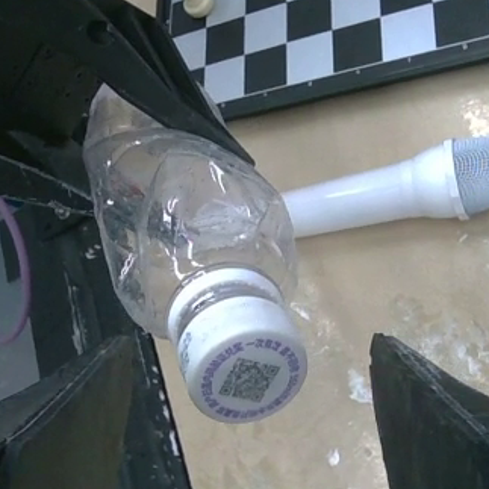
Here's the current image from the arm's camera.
the white cap real width:
0.027 m.
width (the bottle):
0.060 m.
farther target (the white microphone, the white cap):
The white microphone.
